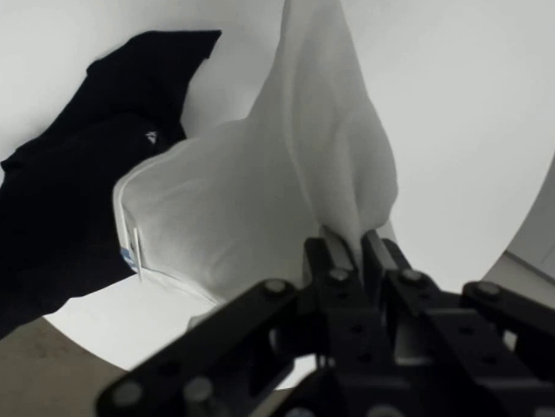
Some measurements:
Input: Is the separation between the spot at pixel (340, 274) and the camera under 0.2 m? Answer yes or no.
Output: Yes.
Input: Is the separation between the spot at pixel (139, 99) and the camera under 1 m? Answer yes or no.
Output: Yes.
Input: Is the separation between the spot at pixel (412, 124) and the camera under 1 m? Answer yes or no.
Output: Yes.
